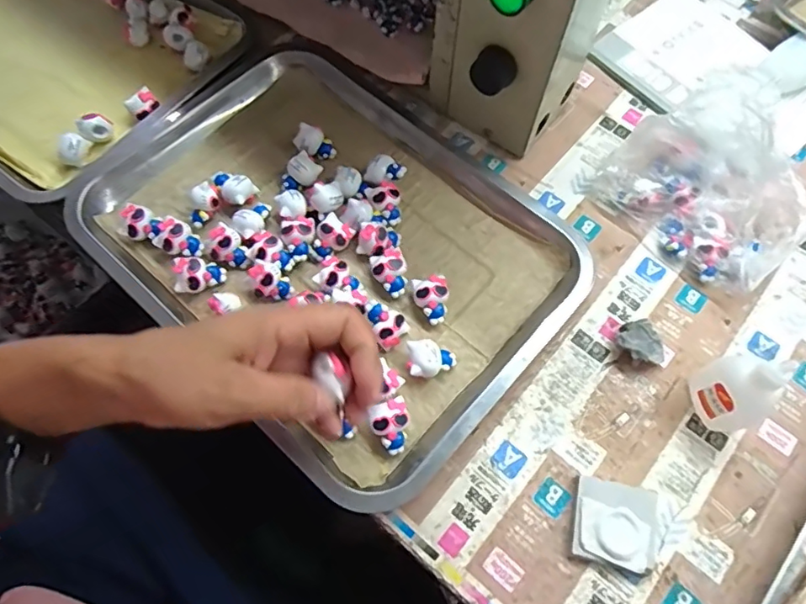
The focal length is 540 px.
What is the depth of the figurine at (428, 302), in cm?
39.5
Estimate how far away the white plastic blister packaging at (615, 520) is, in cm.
34.1
